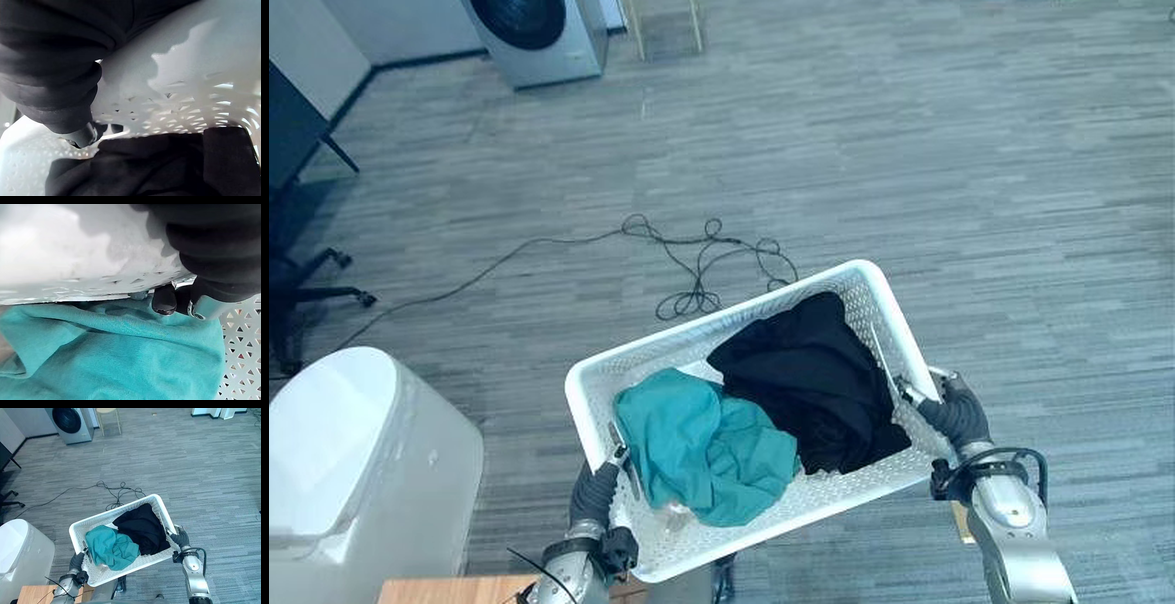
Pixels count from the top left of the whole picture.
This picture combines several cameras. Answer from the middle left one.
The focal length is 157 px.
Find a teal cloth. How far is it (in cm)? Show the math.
Location: (97, 364)
Endpoints: (16, 353), (224, 353)
Size in the image = 224 - 16 = 208 px
Physical size ~ 14.5 cm
Depth = focal length * physical size / size in the image = 157 * 14.5 / 208 = 10.9 cm
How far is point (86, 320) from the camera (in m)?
0.105
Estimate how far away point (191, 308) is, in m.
0.103
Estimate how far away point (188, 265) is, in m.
0.068
